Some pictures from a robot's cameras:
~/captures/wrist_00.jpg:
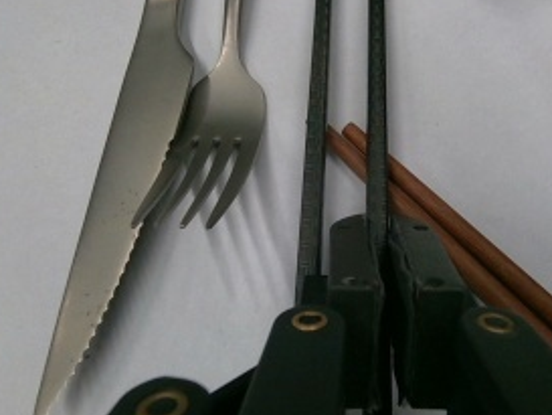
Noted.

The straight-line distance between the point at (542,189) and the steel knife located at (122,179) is 10.9 centimeters.
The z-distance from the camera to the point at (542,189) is 10.8 centimeters.
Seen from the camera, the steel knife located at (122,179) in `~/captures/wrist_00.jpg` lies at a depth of 11.7 centimeters.
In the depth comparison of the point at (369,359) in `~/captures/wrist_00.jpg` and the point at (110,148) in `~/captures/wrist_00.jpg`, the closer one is the point at (369,359) in `~/captures/wrist_00.jpg`.
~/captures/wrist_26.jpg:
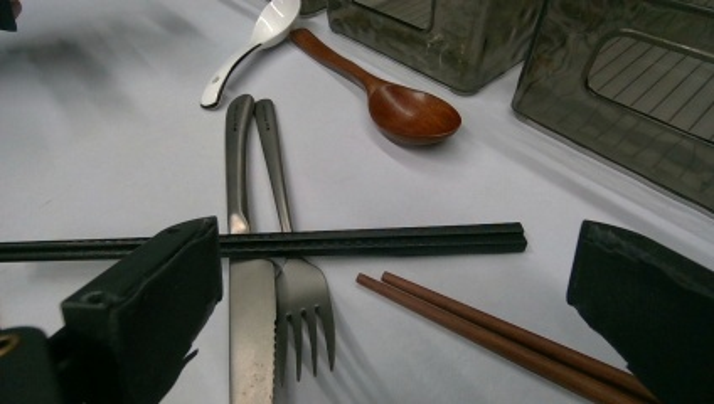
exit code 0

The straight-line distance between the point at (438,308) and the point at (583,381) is 5.3 centimeters.
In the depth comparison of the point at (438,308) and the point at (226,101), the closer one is the point at (438,308).
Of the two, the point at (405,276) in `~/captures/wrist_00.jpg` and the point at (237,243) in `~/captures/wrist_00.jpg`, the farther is the point at (237,243) in `~/captures/wrist_00.jpg`.
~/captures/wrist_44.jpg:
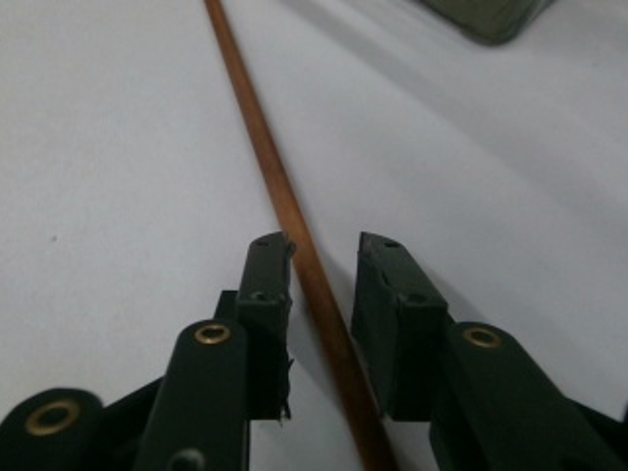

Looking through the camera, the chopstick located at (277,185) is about 12.5 centimeters away.
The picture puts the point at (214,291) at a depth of 11.3 centimeters.
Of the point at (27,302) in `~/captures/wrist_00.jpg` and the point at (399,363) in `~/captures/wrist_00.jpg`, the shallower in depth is the point at (399,363) in `~/captures/wrist_00.jpg`.
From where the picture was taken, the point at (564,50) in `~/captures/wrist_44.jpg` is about 14.5 centimeters away.
